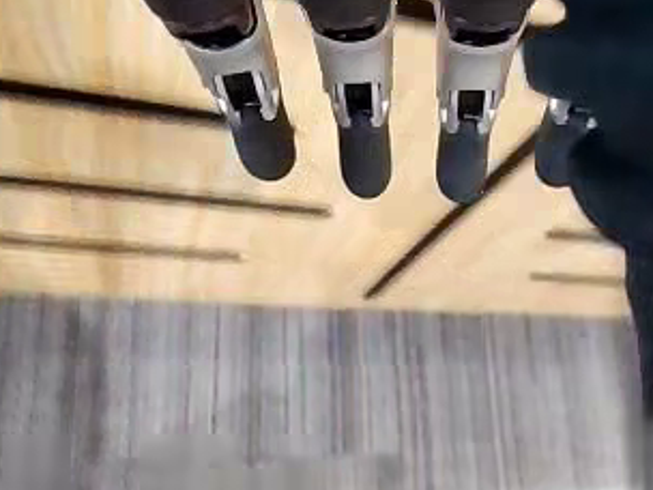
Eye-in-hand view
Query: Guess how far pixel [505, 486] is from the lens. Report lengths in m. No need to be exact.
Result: 0.78 meters from the camera.
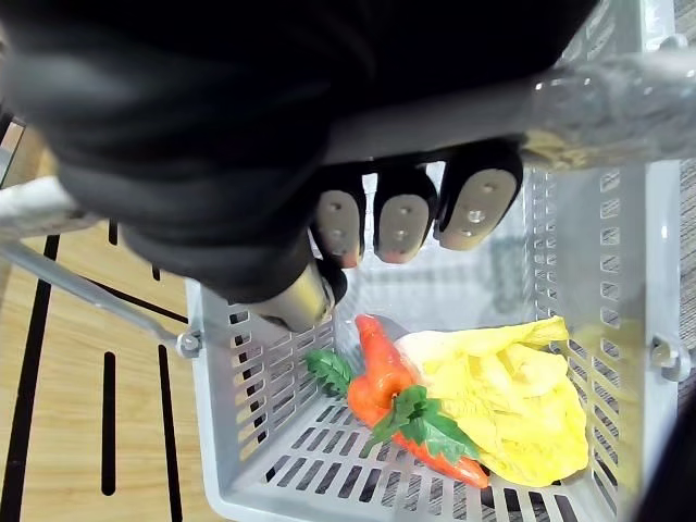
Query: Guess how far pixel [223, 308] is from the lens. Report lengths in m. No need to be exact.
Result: 0.22 meters from the camera.
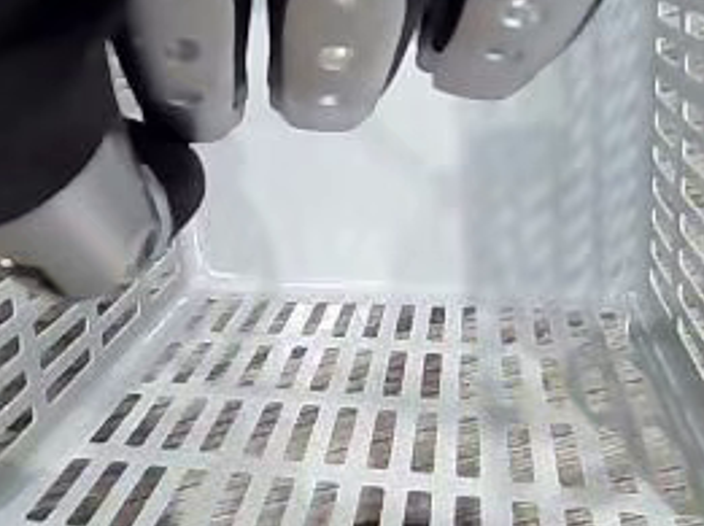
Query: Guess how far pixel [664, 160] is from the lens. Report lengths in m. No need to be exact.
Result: 0.33 meters from the camera.
